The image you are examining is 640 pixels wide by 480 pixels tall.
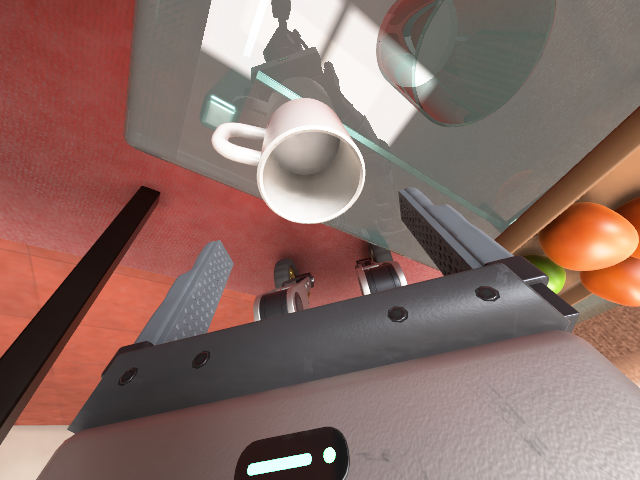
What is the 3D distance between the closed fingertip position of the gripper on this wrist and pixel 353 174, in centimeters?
7.5

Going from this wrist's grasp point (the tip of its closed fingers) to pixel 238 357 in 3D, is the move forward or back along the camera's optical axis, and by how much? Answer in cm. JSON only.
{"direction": "back", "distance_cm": 9.3}

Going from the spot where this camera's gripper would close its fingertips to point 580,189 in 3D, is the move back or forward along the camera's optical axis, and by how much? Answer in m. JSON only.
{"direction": "forward", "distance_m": 0.134}

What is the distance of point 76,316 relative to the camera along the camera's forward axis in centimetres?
42.9

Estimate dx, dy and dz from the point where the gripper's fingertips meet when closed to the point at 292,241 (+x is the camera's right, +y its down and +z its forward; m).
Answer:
(-0.097, 0.012, 0.764)

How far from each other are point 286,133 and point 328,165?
105 mm

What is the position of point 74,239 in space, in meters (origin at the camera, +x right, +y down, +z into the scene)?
(-0.803, -0.002, 0.801)

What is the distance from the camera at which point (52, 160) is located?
2.071ft

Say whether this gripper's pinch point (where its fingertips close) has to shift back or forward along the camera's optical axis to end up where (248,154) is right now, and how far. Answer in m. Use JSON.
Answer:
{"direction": "forward", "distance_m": 0.021}

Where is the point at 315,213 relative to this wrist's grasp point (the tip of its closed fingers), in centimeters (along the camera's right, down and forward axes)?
(0.2, -1.6, 6.0)

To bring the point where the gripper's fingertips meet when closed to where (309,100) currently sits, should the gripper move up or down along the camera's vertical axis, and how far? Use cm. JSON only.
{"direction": "up", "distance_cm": 11.1}

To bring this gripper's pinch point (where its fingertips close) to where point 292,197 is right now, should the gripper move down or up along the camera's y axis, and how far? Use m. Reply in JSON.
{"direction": "up", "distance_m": 0.032}

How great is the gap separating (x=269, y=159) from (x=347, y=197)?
81 mm

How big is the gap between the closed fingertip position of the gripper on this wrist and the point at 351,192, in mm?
65

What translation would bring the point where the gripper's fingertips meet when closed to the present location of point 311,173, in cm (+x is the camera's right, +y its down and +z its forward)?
(-0.3, -6.4, 10.8)

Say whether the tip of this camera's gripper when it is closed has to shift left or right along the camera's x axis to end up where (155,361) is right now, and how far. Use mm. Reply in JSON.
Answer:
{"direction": "left", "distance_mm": 38}

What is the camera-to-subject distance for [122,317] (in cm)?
114.3

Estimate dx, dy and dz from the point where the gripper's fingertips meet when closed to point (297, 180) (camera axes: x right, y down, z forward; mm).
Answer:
(-17, -54, 97)

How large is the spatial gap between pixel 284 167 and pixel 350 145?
104 mm

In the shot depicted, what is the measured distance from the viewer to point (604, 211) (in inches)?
11.48
